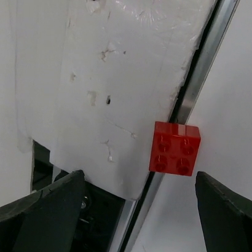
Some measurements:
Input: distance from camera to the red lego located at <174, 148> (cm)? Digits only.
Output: 16.4
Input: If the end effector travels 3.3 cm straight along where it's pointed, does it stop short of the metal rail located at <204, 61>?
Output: yes
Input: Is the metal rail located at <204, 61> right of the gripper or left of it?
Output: right
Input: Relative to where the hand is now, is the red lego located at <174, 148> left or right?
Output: right
